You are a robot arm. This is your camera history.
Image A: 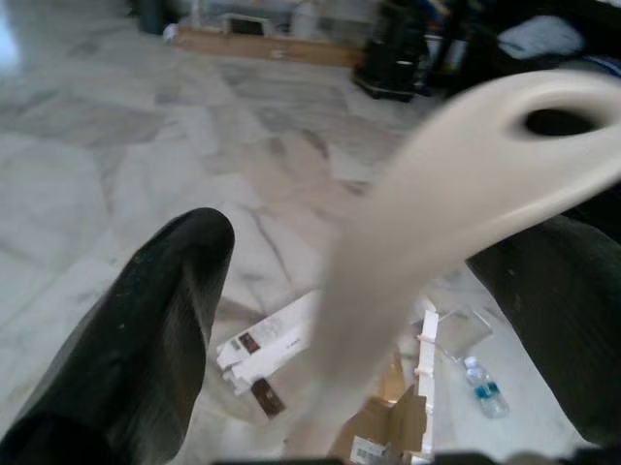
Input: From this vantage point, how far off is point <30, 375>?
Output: 29.4 inches.
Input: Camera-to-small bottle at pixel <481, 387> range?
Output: 34.6 inches.
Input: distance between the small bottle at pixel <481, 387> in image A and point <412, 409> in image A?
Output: 10.2 inches.
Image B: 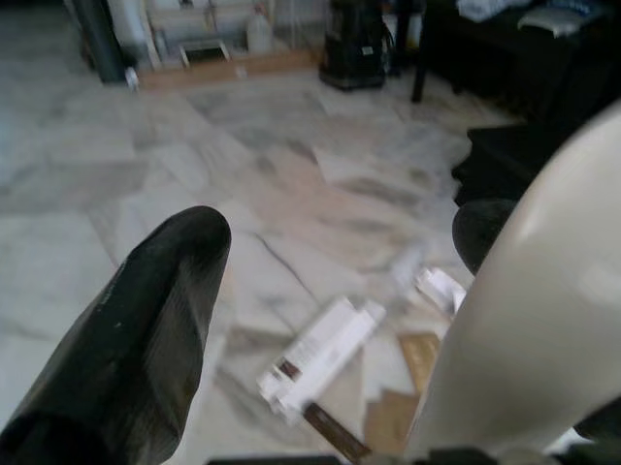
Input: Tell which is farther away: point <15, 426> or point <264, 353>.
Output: Point <264, 353>.
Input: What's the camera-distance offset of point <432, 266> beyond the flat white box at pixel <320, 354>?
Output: 9.5 inches.
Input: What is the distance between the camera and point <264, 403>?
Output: 31.2 inches.
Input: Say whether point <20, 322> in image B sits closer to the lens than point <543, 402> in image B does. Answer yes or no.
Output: No.
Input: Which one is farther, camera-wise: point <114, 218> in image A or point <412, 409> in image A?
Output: Point <114, 218> in image A.
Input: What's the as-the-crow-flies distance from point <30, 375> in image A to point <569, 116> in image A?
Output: 37.1 inches.
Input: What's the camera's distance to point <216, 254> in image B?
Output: 3.7 inches.
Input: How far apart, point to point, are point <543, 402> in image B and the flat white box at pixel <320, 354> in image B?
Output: 31.6 inches.
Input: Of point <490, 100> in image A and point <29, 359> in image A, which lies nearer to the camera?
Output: Point <490, 100> in image A.
